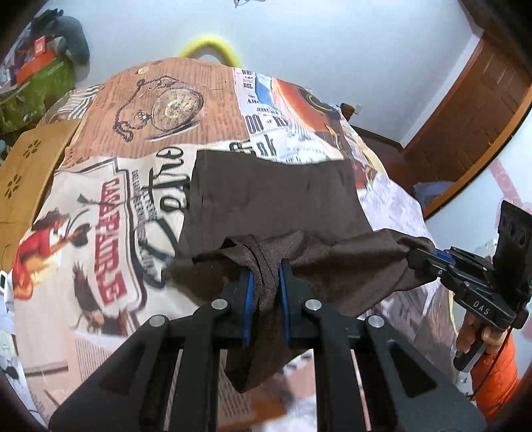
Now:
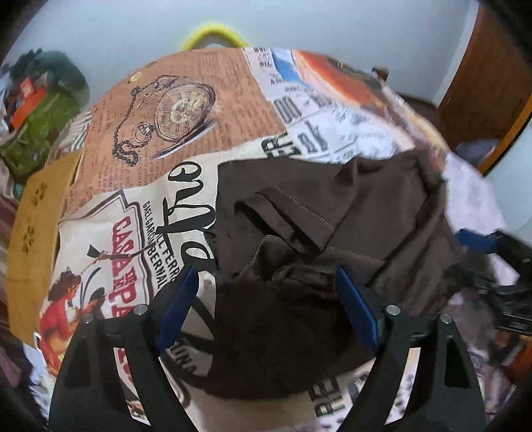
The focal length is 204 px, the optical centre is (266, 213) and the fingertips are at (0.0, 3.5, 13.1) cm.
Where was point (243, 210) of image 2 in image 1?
[211, 179]
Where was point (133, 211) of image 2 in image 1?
[122, 175]
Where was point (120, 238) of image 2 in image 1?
[108, 192]
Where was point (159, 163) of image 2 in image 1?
[149, 145]
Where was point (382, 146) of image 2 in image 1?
[317, 158]
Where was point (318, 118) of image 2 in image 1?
[275, 133]
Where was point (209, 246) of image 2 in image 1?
[182, 199]
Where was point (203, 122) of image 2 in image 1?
[190, 121]
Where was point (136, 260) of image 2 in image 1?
[121, 206]
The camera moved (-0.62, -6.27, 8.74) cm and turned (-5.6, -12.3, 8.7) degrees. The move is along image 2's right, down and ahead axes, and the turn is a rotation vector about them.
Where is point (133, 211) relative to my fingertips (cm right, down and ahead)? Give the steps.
Same point in image 1: (122, 175)
Lens distortion: too large to triangulate
Estimated depth: about 25.4 cm
Right of the camera: about -19.6 cm
Down from the camera: about -0.4 cm
Offset = (right, down, depth) - fingertips = (-19.6, -0.4, 25.4) - (0.0, 3.5, 13.1) = (-19.6, -3.9, 12.3) cm
Between the fingers? no
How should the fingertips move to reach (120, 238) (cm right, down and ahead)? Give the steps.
Same point in image 1: (108, 192)
Lens distortion: too large to triangulate
Estimated depth: about 22.9 cm
Right of the camera: about -20.4 cm
Down from the camera: about 3.4 cm
Offset = (right, down, depth) - fingertips = (-20.4, 3.4, 22.9) - (0.0, 3.5, 13.1) = (-20.4, -0.1, 9.8) cm
Between the fingers? no
